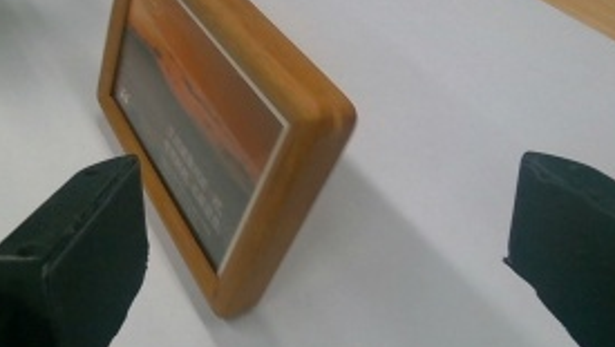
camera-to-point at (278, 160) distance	179 mm
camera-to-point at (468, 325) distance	240 mm
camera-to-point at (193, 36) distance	215 mm
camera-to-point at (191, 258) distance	237 mm
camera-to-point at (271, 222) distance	191 mm
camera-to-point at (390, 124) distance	313 mm
